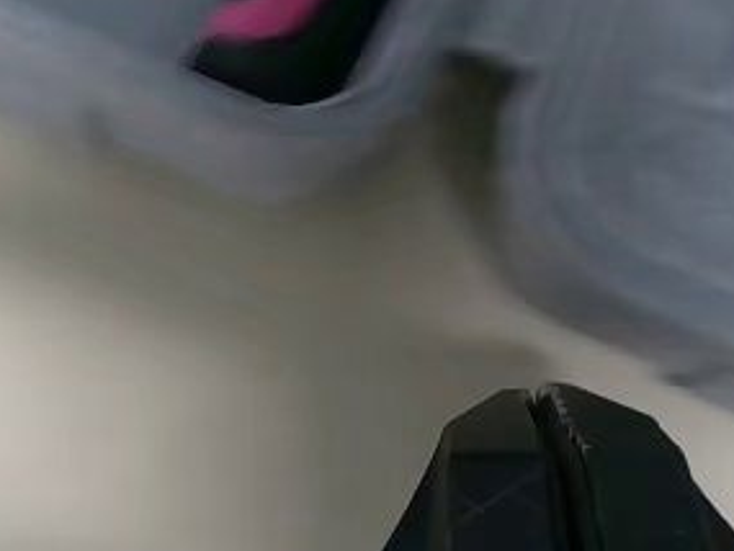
Is the hinge at pixel (498,16) nearer than 0.05 metres to the camera or not? Reply YES or NO.
NO
distance from the hinge at pixel (498,16) to pixel (199,325)? Tell me briefly.
The distance is about 0.043 metres.
For this image, determine the depth of pixel (516,117). Tell me briefly.
Somewhere near 0.095 metres.
Which of these is closer to the viewer: pixel (562,549) or pixel (274,374)? Tell me briefly.
Pixel (562,549) is nearer.
Say how far pixel (274,374) is from pixel (397,390). Tell me briefly.
My estimate is 0.013 metres.
